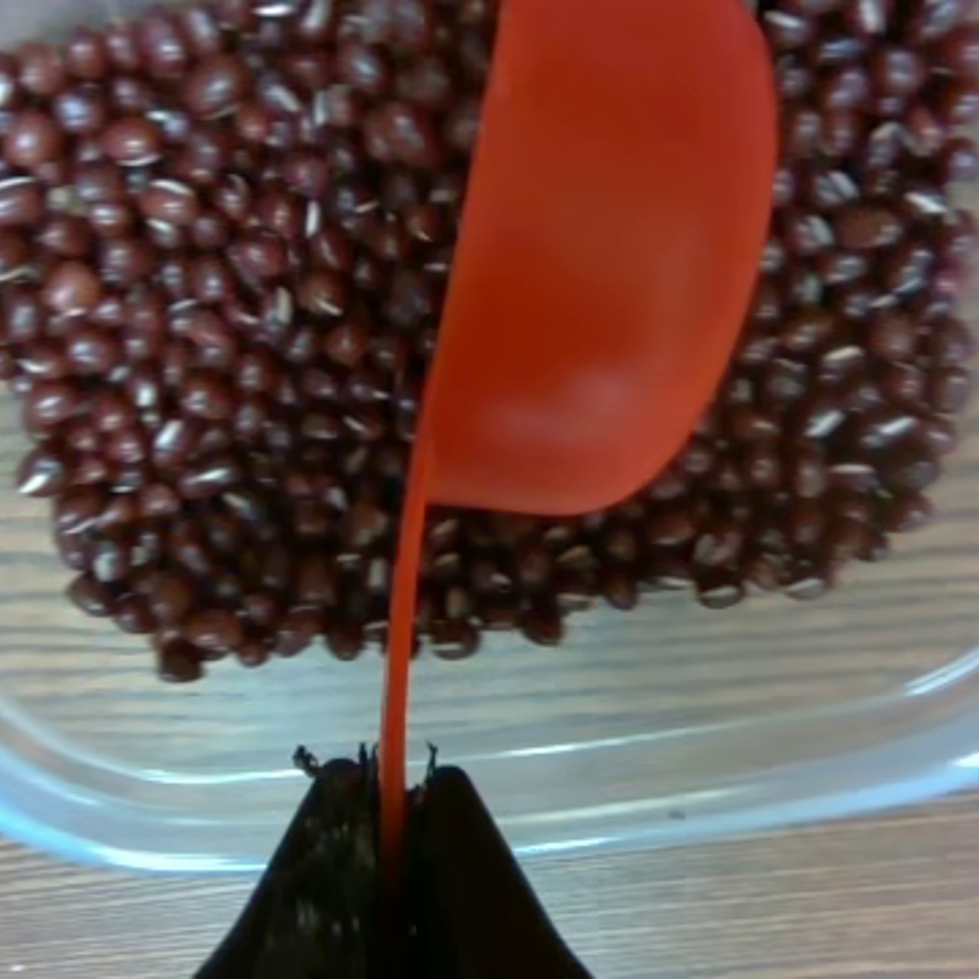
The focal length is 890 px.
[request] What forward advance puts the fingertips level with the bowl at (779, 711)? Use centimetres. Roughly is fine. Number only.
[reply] 9
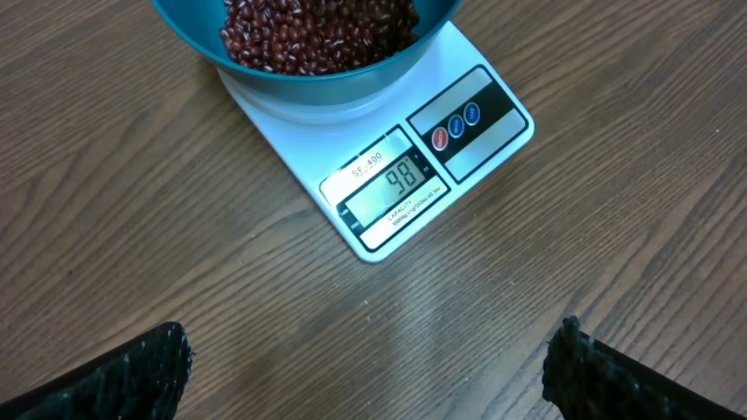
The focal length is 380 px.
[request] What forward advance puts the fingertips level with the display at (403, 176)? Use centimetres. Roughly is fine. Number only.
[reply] 16
